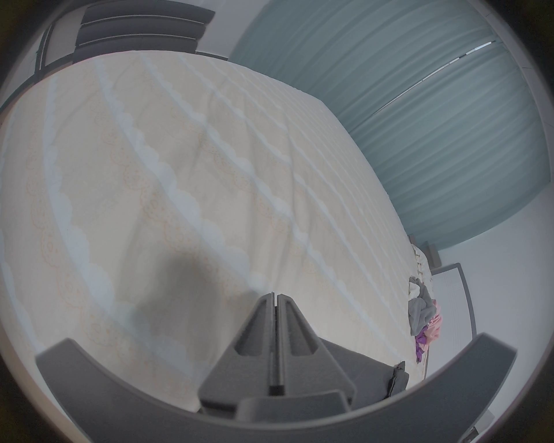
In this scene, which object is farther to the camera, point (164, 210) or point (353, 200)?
point (353, 200)

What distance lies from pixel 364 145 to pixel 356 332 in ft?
4.902

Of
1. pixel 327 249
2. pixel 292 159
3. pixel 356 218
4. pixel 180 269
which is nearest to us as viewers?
pixel 180 269

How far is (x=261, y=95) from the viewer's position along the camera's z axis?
27.2 centimetres

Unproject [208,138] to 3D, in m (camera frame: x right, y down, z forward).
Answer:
(-0.072, -0.088, 0.138)

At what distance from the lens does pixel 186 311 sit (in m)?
0.076

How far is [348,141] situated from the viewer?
2.446 feet

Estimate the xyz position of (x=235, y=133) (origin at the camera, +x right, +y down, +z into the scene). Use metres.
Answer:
(-0.051, -0.111, 0.168)

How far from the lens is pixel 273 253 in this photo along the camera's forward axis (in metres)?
0.134

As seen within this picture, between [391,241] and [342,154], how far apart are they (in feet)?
1.231

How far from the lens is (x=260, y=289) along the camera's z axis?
113 millimetres

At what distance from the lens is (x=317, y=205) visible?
0.706 feet

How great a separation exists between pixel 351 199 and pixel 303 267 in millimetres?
251

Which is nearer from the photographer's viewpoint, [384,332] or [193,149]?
[193,149]

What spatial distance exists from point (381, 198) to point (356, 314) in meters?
0.685

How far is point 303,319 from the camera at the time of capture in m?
0.067

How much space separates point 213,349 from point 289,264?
0.312ft

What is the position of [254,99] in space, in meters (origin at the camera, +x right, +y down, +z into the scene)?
(-0.043, -0.240, 0.243)

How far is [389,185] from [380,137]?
469 mm

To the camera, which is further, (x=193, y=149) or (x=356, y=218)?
(x=356, y=218)

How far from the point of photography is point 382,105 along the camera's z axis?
0.902 meters

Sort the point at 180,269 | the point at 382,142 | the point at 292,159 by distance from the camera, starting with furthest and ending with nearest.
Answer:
the point at 382,142 > the point at 292,159 > the point at 180,269

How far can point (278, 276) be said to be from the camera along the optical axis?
0.423 feet
